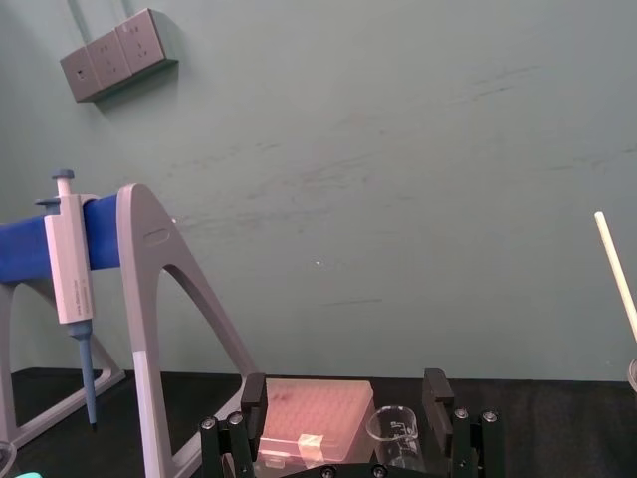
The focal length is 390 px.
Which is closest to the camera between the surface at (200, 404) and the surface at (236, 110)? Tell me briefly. The surface at (200, 404) sits closer.
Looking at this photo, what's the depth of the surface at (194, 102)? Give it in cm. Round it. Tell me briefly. About 74 centimetres from the camera.
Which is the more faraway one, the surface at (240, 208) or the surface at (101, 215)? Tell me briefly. The surface at (240, 208), I'd say.
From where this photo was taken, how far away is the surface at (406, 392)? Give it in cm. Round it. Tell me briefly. About 40 centimetres.
